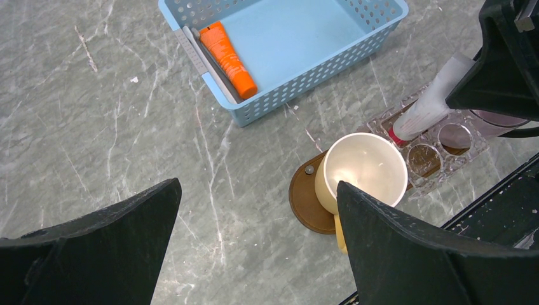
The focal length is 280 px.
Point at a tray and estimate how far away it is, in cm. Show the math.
Location: (307, 200)
Endpoints: (307, 162), (313, 231)
Apparent size = sqrt((313 - 307)^2 + (231 - 162)^2) = 69 px
Actual size ≈ 8.9 cm
Depth = focal length * actual size / apparent size = 280 * 8.9 / 69 = 36.1 cm
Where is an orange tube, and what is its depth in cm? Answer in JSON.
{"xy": [229, 58], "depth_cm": 41.5}
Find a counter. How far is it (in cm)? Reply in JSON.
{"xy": [96, 127], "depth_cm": 40.9}
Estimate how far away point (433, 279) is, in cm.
6.2
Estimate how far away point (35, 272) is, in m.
0.058
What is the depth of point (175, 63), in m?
0.444
